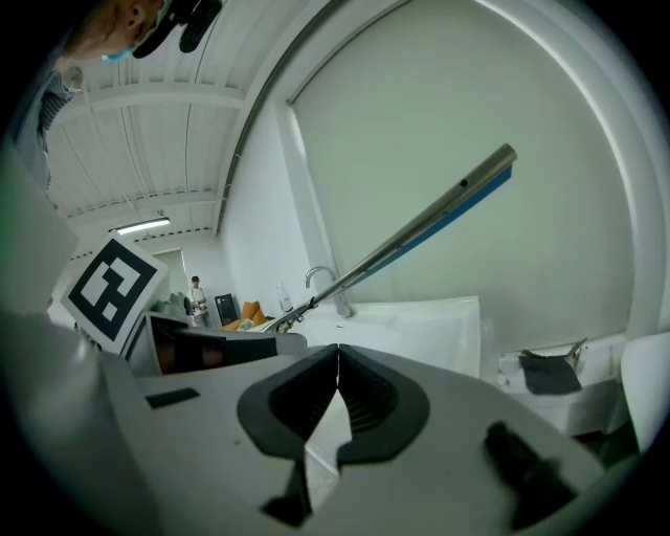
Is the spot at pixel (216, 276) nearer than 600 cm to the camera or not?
Yes
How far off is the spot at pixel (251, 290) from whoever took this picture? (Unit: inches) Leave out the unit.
79.9
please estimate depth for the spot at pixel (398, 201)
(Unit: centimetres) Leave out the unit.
69.5
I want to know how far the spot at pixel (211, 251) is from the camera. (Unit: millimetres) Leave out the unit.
3479
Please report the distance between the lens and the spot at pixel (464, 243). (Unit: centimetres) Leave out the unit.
53.7
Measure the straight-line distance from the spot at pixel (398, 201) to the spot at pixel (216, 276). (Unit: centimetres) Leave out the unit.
438.8
